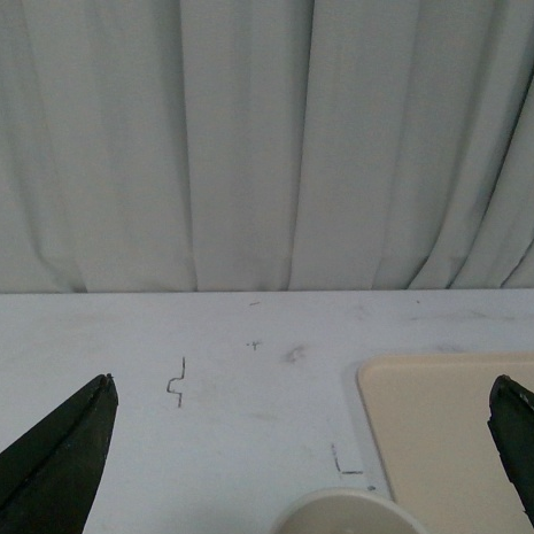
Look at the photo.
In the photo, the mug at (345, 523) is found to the right of the gripper.
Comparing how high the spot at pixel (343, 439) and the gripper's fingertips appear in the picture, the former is lower.
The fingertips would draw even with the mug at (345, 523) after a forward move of 8.4 centimeters.
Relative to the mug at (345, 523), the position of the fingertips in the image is higher.
